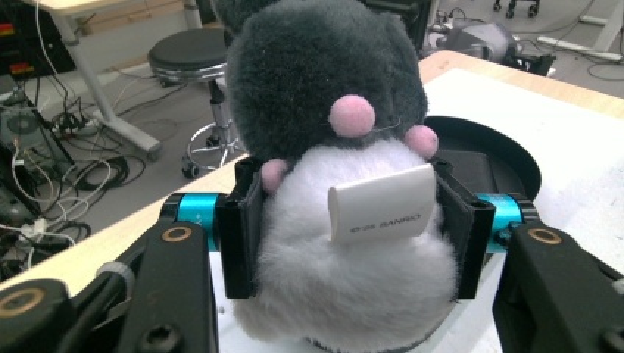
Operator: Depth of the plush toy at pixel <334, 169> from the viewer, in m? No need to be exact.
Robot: 0.1 m
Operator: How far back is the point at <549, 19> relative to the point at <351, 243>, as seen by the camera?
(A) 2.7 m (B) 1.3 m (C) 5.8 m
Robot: A
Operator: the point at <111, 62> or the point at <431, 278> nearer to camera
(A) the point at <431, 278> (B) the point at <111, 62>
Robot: A
